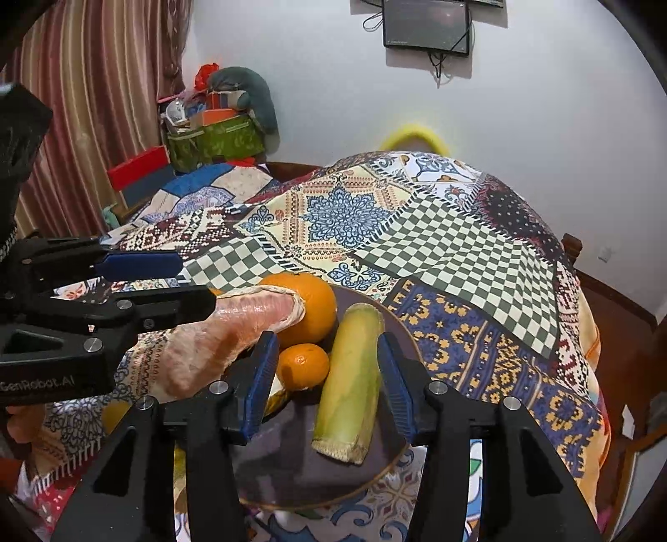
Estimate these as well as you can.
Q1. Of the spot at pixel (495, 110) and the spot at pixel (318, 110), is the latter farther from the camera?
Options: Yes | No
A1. Yes

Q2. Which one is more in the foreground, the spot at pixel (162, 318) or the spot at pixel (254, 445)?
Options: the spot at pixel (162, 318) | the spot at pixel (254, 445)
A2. the spot at pixel (162, 318)

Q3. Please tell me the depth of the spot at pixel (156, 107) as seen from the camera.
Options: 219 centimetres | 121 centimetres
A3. 121 centimetres

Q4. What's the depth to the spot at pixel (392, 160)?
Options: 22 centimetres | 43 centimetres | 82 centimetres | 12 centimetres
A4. 43 centimetres

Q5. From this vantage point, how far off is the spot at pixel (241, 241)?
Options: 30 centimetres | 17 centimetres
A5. 30 centimetres

